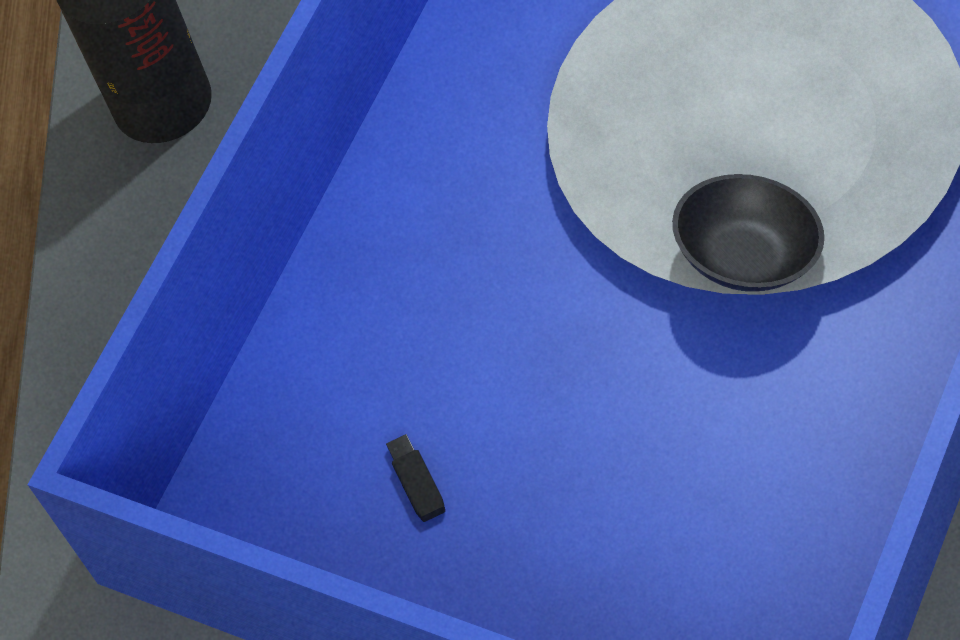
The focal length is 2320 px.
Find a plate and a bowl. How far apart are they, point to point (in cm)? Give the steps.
Plate: pixel (761, 112), depth ≈ 129.1 cm
Bowl: pixel (748, 232), depth ≈ 124.0 cm
Difference in the image plane ≈ 7.0 cm
Depth difference = 129.1 − 124.0 = 5.1 cm
Straight-line distance = √(difference in the image plane² + depth difference²) = √(7.0² + 5.1²) = 8.7 cm
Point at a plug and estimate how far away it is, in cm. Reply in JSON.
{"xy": [416, 479], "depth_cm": 120.2}
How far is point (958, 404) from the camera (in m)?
1.061
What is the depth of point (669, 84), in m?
1.309
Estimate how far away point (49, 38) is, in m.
2.339
